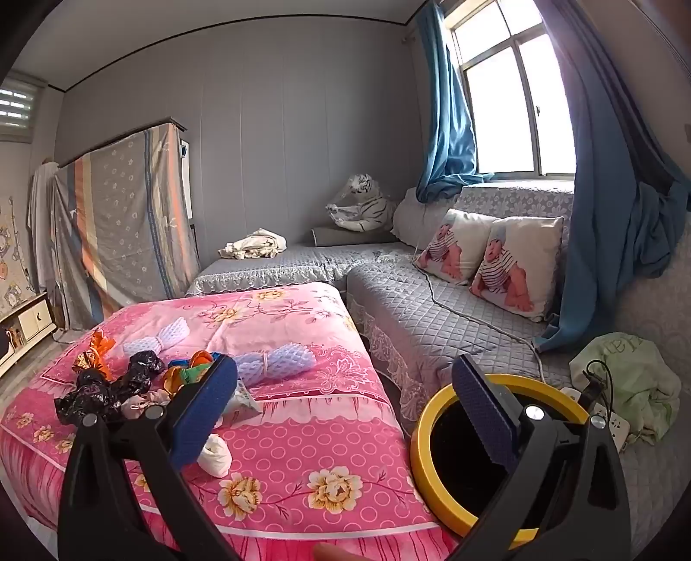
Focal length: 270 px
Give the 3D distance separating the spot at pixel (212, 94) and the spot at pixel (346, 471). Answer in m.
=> 2.85
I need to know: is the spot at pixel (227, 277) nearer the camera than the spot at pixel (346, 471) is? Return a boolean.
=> False
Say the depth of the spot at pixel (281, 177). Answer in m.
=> 2.23
